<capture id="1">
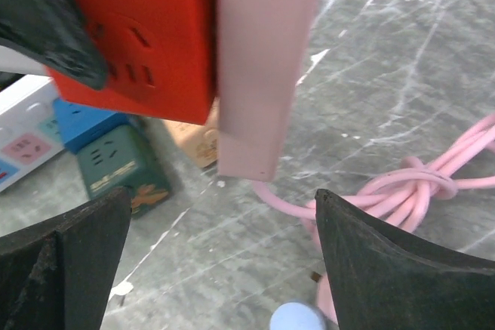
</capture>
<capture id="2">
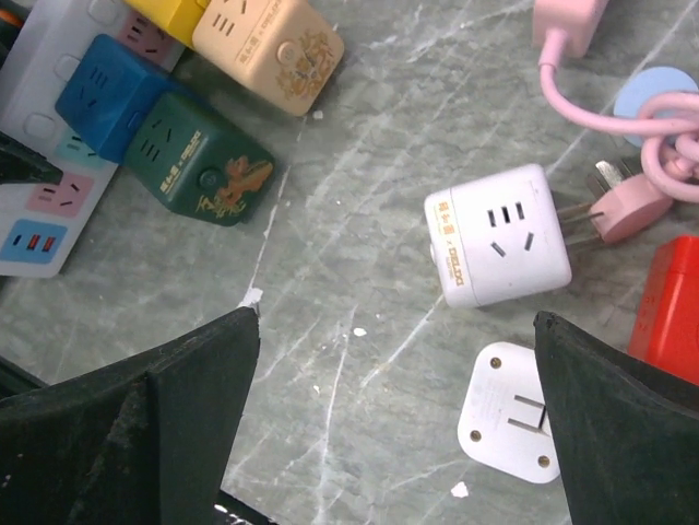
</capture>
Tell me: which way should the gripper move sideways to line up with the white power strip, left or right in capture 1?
Left
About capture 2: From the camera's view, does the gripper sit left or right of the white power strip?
Right
